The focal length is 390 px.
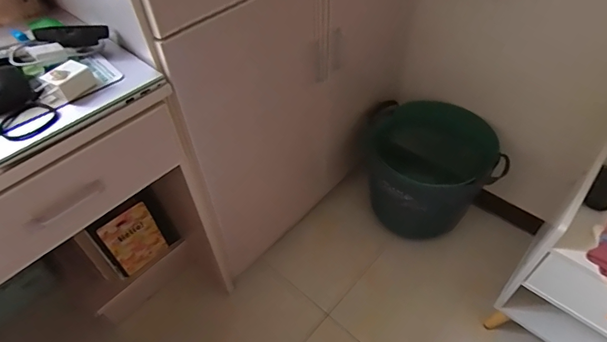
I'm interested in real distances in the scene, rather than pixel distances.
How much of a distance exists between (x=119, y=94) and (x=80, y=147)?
0.09m

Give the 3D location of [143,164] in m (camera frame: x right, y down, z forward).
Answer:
(-0.263, -0.010, 0.636)

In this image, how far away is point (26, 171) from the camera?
49.1 cm

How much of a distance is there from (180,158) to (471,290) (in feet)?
2.86

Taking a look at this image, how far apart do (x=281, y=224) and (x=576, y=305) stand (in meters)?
0.70

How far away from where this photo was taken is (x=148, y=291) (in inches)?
42.43

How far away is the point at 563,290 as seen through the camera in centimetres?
76.6

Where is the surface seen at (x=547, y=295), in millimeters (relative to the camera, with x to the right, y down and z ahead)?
(513, 262, 812)

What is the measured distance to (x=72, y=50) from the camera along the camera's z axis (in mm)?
580

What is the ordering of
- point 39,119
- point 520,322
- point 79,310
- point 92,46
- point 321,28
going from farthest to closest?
point 79,310 > point 520,322 > point 321,28 > point 92,46 > point 39,119

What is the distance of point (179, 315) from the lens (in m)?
1.11

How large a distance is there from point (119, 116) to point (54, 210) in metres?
0.16

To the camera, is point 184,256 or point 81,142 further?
point 184,256

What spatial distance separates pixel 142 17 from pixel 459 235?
1031 millimetres

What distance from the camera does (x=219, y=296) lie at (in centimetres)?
110.9

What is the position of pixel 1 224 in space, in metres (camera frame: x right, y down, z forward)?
(-0.392, 0.069, 0.502)

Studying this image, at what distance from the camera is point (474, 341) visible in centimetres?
102.4

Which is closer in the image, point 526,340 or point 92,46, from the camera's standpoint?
point 92,46

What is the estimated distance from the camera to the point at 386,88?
1.16m

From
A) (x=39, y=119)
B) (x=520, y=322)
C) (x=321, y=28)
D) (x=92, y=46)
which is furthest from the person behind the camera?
(x=520, y=322)

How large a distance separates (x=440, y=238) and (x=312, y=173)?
461mm

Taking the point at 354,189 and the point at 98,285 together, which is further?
the point at 354,189

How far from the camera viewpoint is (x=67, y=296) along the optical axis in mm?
1057
